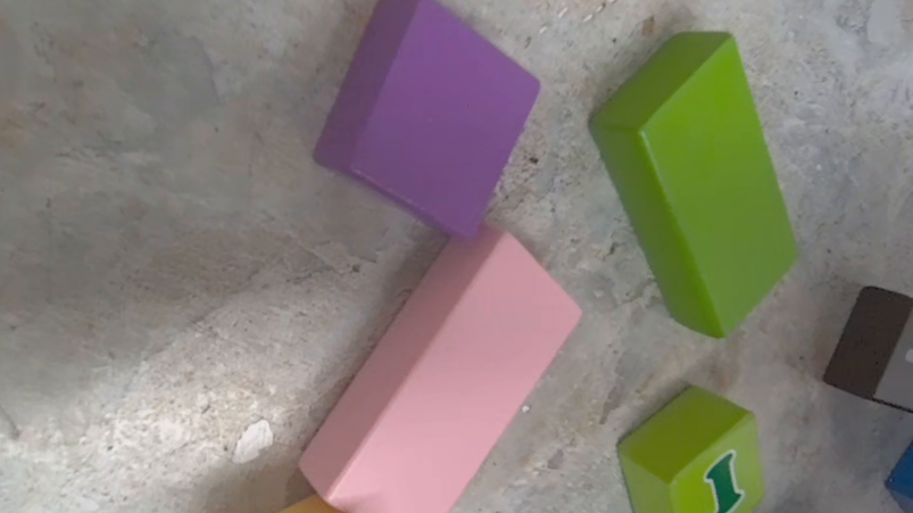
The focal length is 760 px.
The green block at 678,132 — how wide is it in reality?
a. 33 millimetres b. 23 millimetres
Answer: a. 33 millimetres
What is the longest dimension of the green block at 678,132?
a. 39 millimetres b. 25 millimetres c. 62 millimetres
Answer: c. 62 millimetres
